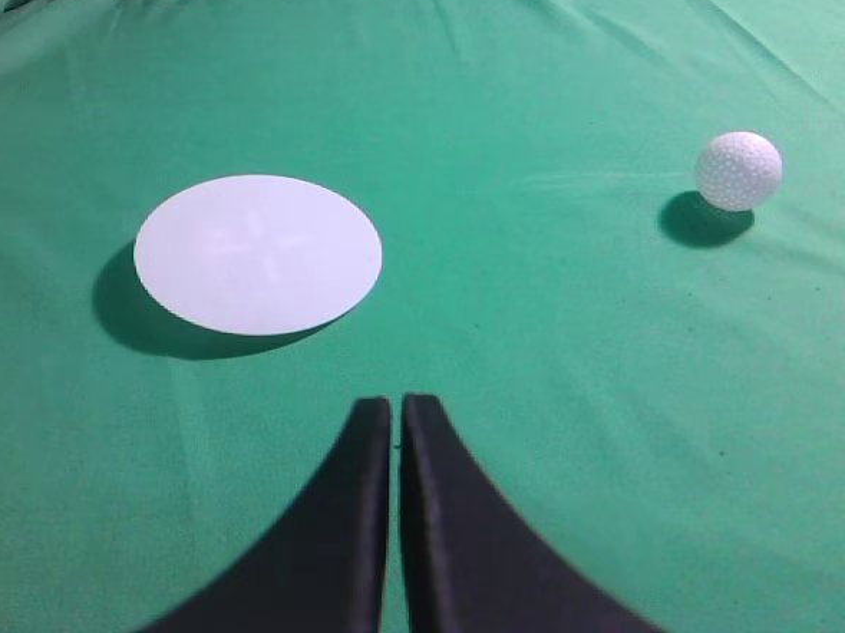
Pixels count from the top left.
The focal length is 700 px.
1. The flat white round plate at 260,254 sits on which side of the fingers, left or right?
Left.
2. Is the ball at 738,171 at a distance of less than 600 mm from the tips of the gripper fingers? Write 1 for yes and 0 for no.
1
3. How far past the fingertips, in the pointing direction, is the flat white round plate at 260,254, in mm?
227 mm.
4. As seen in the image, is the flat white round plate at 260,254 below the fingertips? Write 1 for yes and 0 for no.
0.
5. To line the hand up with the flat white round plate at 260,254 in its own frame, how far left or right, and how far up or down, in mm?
66 mm to the left and 49 mm down.
